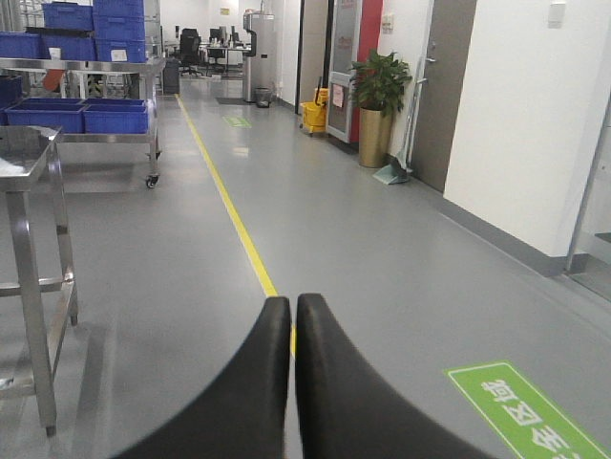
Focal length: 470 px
### Is the potted plant at (379,86) more in the foreground than the point at (550,96)? Write 1 for yes and 0 for no.
0

### What's the z-distance of the point at (483,395) from the camera? Measure in metres.
around 1.58 meters

### I want the one farther from the camera, the point at (468,190) or the point at (489,367).
the point at (468,190)

### So which is further, the point at (423,162) or the point at (548,298)?
the point at (423,162)

### What is the direct line distance between the potted plant at (379,86) and the point at (548,298)? Measure in metres.
around 2.36 meters

### Could you estimate how far the point at (180,246) is from the camera? Measure in metres.
around 2.51 meters

### Distance of the point at (489,367) relative to the point at (423,162)? Measure in metres.
around 2.41 meters

### What's the distance between the point at (550,96) and the point at (180,246)? Measure in metres.
around 2.04 meters

